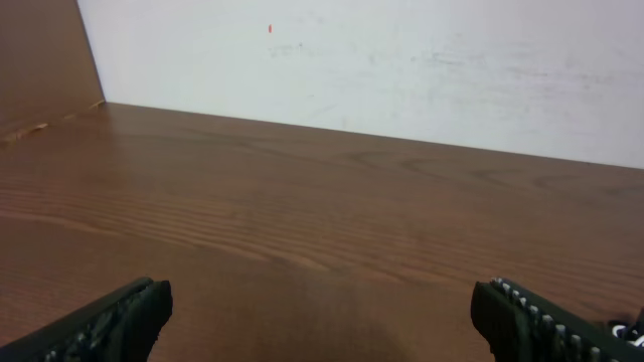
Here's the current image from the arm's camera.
Tell me whether the white wall at (423,81) is closer to the camera than point (484,308). Answer yes or no.
no
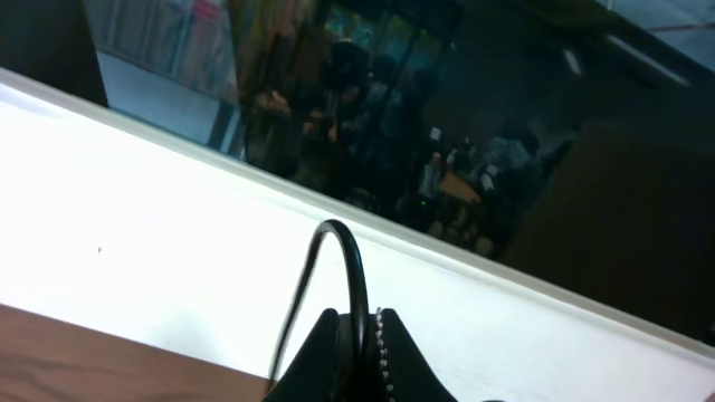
Tell me whether point (663,277) is closer to the camera than point (461,55). Answer yes or no.
no
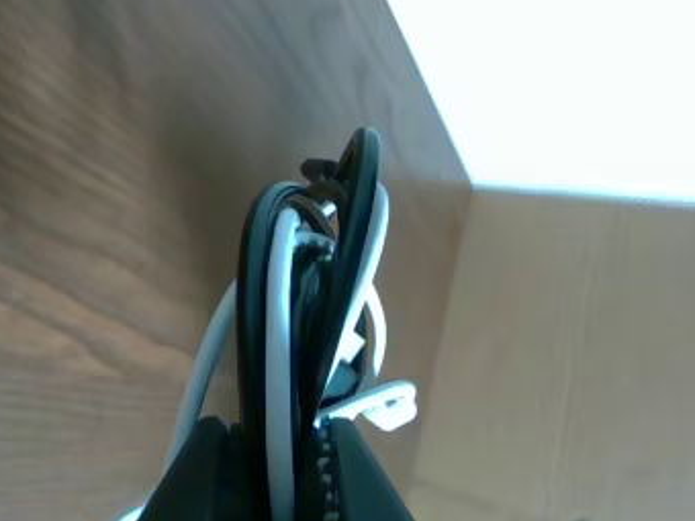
Tell me whether point (209,235) is closer to the camera than point (113,417). Answer yes or no.
no
